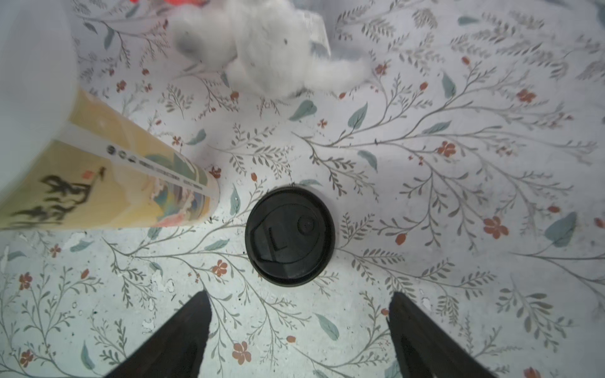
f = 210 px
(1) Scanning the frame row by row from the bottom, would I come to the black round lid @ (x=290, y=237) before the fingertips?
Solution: no
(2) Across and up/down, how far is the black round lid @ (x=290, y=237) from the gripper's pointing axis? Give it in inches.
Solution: 0.4 inches to the left, 1.5 inches down
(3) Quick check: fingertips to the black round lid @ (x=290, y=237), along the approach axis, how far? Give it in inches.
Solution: 3.6 inches
